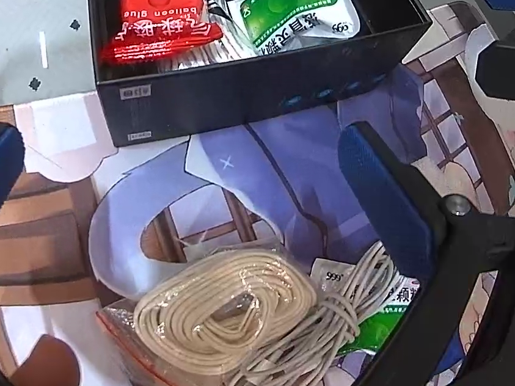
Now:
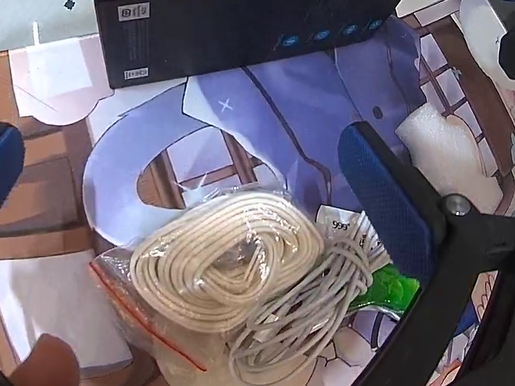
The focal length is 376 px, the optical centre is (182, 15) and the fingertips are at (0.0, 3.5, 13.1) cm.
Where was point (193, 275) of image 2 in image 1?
[192, 325]
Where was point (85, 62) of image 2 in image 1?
[89, 119]
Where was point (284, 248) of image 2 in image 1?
[278, 301]
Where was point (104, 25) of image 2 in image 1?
[106, 99]
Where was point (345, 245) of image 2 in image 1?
[336, 301]
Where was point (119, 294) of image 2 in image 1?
[123, 340]
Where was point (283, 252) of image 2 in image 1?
[277, 305]
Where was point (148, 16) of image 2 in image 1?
[149, 94]
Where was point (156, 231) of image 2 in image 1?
[159, 285]
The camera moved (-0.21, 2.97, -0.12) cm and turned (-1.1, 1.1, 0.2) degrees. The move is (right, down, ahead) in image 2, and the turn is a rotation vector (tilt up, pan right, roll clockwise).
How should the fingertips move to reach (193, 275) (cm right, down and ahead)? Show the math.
Same point in image 1: (192, 325)
Lens distortion: too large to triangulate
Estimated depth ≈ 13.3 cm
Right of the camera ≈ 0.5 cm
Down from the camera ≈ 11.2 cm
Offset = (right, down, depth) − fingertips = (0.5, 11.2, 13.3) − (0.0, 3.5, 13.1) = (0.5, 7.7, 0.2) cm
Would closing now pinch that exact spot? no
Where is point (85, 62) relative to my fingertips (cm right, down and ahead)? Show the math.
Same point in image 1: (89, 119)
Lens distortion: too large to triangulate
Estimated depth ≈ 20.8 cm
Right of the camera ≈ -5.5 cm
Down from the camera ≈ 2.7 cm
Offset = (right, down, depth) − fingertips = (-5.5, 2.7, 20.8) − (0.0, 3.5, 13.1) = (-5.5, -0.8, 7.7) cm
Would closing now pinch that exact spot? no
